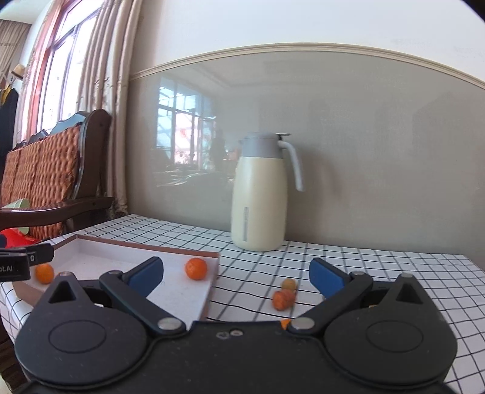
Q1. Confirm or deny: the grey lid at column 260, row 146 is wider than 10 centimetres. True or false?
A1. False

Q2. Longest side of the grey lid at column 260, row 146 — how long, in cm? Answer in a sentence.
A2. The real-world length of the grey lid at column 260, row 146 comes to approximately 8.4 centimetres.

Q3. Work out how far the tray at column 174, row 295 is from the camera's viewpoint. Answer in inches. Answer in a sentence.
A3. From where the picture was taken, the tray at column 174, row 295 is about 12.7 inches away.

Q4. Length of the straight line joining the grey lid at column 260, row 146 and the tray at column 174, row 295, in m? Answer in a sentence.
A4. The actual distance between the grey lid at column 260, row 146 and the tray at column 174, row 295 is close to 0.345 metres.

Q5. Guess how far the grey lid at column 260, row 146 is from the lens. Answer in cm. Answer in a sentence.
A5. Looking through the camera, the grey lid at column 260, row 146 is about 48.2 centimetres away.

